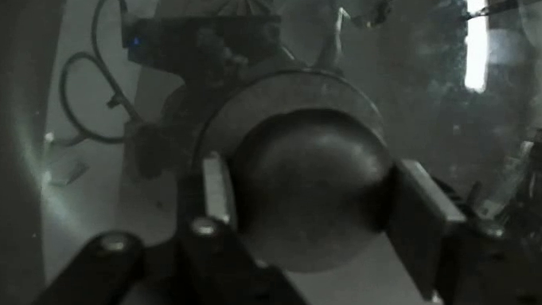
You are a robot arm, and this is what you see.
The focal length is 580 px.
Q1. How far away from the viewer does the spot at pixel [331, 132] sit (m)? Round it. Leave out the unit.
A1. 0.17

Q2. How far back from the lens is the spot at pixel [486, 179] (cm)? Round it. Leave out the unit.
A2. 24

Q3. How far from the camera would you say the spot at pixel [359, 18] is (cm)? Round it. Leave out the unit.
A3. 22

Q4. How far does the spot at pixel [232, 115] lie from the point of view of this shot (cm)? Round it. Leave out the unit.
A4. 18

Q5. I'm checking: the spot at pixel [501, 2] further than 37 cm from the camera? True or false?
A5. False.

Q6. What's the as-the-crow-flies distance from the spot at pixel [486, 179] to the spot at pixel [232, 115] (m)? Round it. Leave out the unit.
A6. 0.11

